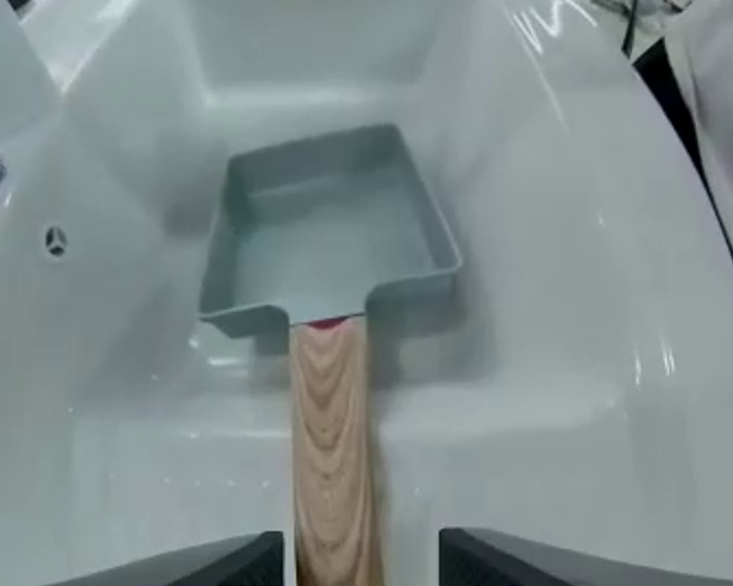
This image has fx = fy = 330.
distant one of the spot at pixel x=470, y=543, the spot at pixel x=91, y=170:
the spot at pixel x=91, y=170
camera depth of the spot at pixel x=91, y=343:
18 cm
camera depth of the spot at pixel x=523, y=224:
23 cm
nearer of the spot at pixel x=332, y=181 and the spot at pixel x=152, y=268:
the spot at pixel x=152, y=268
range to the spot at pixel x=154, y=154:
26 cm
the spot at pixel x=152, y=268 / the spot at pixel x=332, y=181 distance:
17 cm
